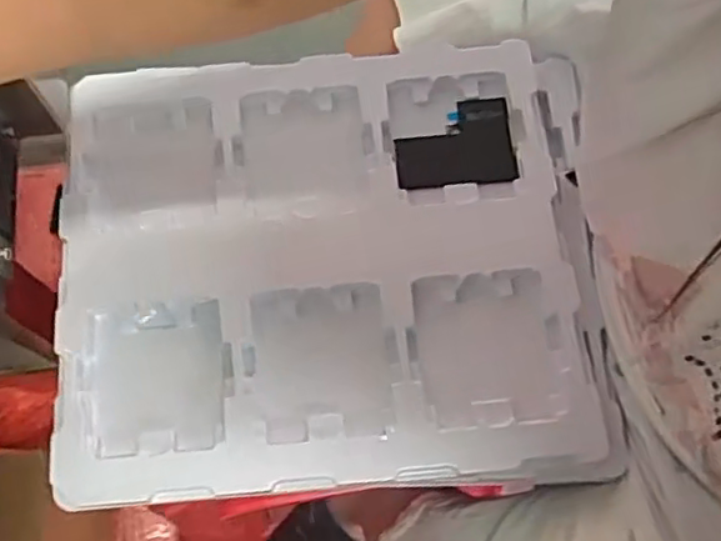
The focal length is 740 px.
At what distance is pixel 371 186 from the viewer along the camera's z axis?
483 millimetres

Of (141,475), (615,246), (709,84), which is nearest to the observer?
(709,84)

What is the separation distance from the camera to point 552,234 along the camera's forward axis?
0.469 meters

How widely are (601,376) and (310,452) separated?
179 mm

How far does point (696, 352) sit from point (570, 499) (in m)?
0.201

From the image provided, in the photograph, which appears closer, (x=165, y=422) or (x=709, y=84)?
(x=709, y=84)

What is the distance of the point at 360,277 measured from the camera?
18.06 inches

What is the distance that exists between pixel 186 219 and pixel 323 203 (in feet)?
0.291

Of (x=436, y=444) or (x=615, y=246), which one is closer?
(x=615, y=246)

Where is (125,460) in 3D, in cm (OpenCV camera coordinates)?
(-13.6, 11.0, 42.4)

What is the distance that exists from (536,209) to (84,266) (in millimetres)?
289

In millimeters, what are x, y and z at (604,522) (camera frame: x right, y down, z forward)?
(135, 140, 422)

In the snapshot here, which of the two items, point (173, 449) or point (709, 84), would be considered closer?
point (709, 84)

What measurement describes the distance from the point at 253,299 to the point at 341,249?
6.4 cm

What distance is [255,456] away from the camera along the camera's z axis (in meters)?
0.423

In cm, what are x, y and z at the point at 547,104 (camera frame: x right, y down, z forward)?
(12.6, -11.3, 50.4)

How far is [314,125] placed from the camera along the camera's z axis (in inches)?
19.69

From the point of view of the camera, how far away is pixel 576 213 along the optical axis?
0.483 meters

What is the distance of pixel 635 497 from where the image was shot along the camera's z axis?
1.387 feet

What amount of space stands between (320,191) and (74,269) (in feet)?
0.540

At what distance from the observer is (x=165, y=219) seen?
46.9 cm

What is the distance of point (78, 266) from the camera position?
0.458 meters

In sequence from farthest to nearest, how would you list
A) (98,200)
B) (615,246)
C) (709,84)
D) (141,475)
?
(98,200), (141,475), (615,246), (709,84)
